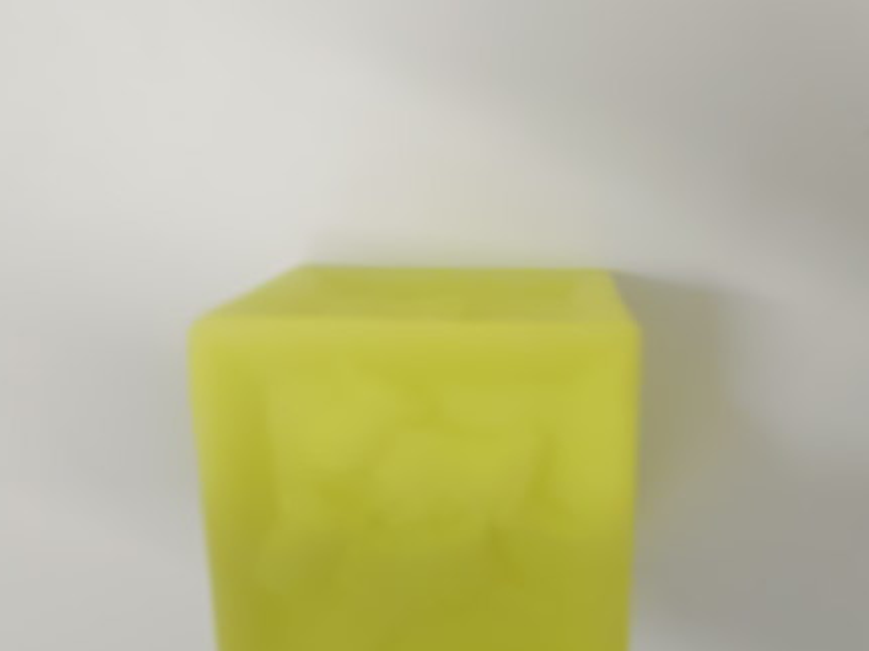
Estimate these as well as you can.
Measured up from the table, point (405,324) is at 5.0cm.
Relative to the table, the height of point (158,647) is 0.0cm.
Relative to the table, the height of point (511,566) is 5.1cm.
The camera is 17.2cm above the table.
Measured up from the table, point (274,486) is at 5.1cm.
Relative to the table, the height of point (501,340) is 5.1cm.
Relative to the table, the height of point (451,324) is 5.0cm.
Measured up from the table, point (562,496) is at 5.0cm.
